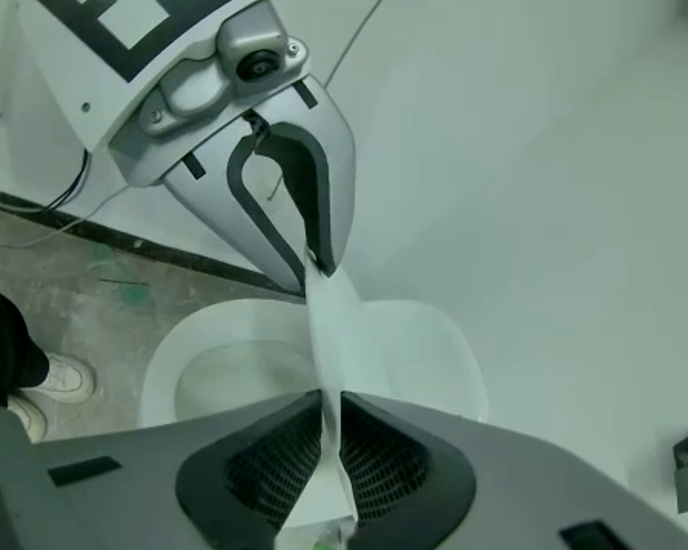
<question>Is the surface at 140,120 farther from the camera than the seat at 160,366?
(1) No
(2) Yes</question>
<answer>(1) No</answer>
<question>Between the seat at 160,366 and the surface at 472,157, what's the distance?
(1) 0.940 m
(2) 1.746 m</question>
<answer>(1) 0.940 m</answer>
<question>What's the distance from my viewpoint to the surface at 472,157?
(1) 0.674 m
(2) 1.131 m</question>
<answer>(1) 0.674 m</answer>
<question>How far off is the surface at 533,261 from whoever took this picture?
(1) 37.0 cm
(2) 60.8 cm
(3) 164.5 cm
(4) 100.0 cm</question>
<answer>(2) 60.8 cm</answer>
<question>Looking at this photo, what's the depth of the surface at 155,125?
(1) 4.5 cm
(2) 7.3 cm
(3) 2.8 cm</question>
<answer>(2) 7.3 cm</answer>
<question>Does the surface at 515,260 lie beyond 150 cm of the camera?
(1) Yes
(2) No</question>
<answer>(2) No</answer>
